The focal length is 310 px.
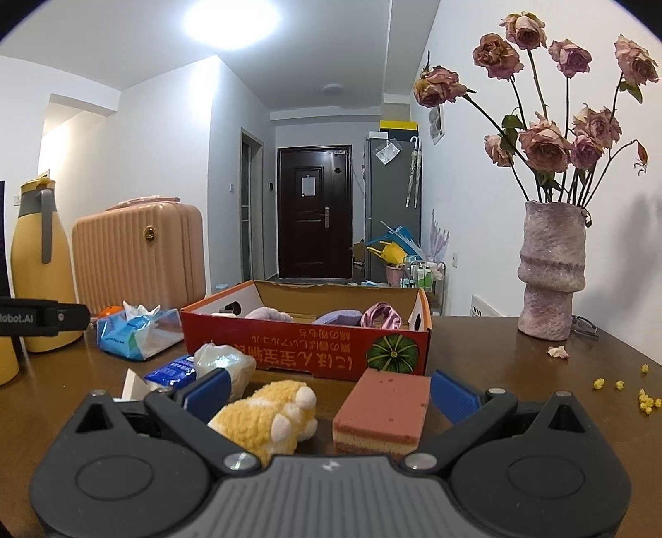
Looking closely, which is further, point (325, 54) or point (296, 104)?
point (296, 104)

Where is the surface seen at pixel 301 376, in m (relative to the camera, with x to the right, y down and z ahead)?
(-0.037, 0.095, 0.364)

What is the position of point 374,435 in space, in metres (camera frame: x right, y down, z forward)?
(0.032, 0.104, 0.218)

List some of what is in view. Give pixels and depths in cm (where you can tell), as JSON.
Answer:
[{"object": "box", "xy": [306, 348], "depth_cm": 35.4}, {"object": "purple pouch", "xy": [338, 318]}, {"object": "blue packet", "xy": [172, 368], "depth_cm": 31.4}, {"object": "pink sponge", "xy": [383, 408], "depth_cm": 24.5}, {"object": "table", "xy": [497, 364], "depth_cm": 37.7}, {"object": "lilac towel", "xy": [268, 313]}]

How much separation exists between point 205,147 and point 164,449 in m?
3.00

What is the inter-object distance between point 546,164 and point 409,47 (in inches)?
105.16

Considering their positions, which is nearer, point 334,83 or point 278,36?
point 278,36

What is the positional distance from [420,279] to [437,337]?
1.45 metres

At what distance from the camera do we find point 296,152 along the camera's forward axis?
438.8cm

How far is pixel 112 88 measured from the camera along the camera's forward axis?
7.231 feet

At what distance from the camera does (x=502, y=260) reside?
1.09 meters

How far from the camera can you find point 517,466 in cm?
4.8

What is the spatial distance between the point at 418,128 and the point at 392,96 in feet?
2.85

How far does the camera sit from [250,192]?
3820 mm

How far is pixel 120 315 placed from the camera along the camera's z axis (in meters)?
0.43

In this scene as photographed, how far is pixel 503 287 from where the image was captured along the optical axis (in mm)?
1084

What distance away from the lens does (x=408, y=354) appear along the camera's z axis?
32.7cm
